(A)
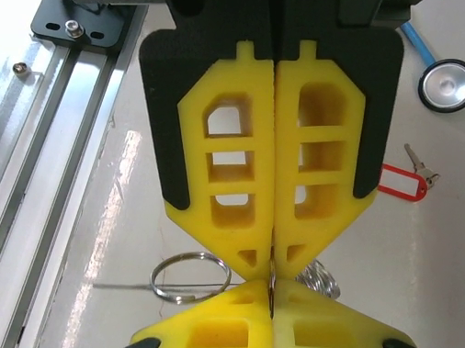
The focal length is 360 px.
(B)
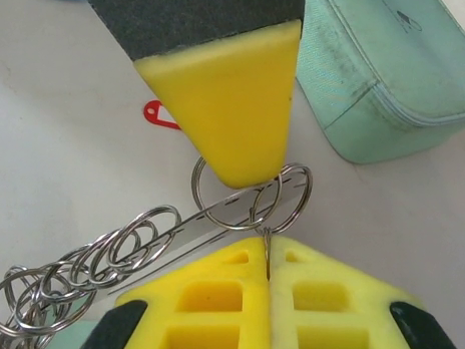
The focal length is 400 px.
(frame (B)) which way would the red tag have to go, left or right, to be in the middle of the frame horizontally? Right.
